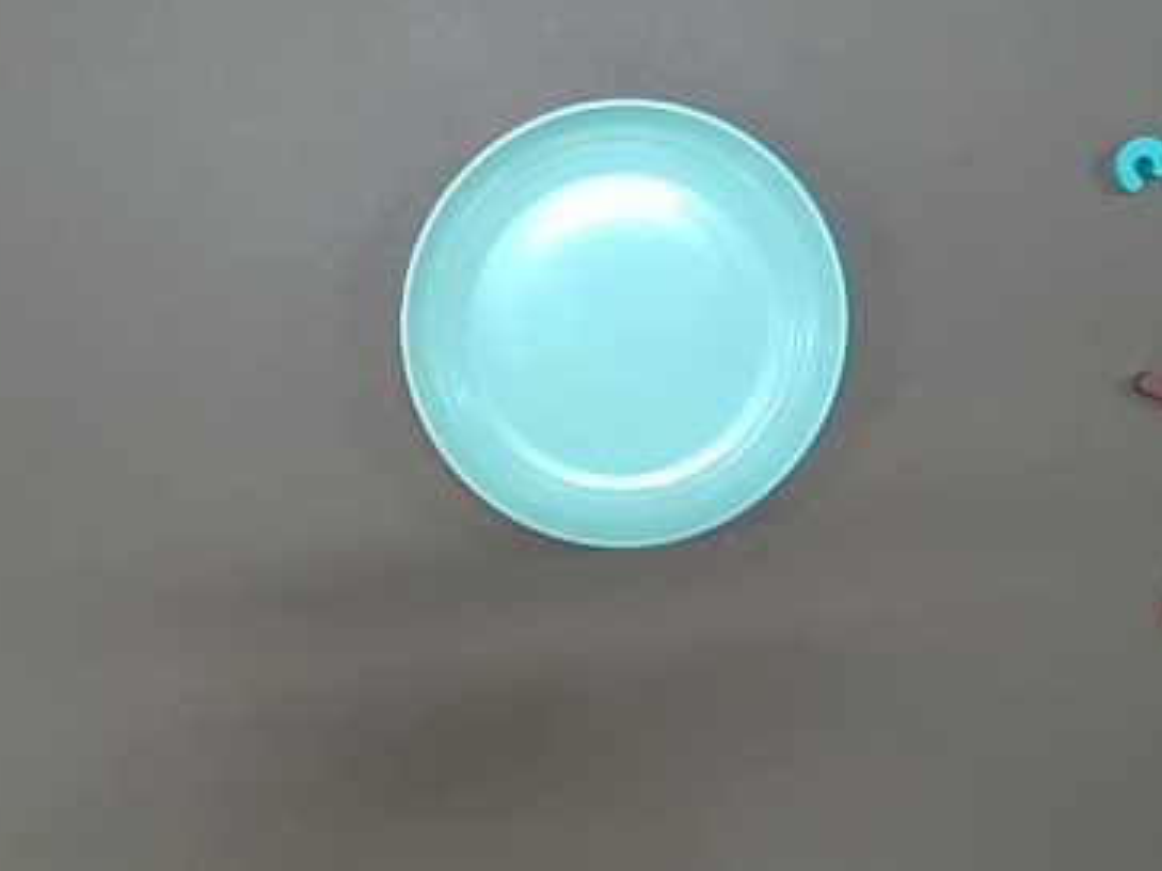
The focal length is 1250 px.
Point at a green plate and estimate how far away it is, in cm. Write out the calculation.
Position in the image: (622, 321)
Edges: (466, 482), (783, 165)
Span in pixels = sqrt((783 - 466)^2 + (482 - 165)^2) = 448 px
True span: about 19.7 cm
Distance from the camera = focal length * true span / span in pixels = 1250 * 19.7 / 448 = 55.0 cm
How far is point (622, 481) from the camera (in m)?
0.58
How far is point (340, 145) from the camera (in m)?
0.56
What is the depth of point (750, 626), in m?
0.59
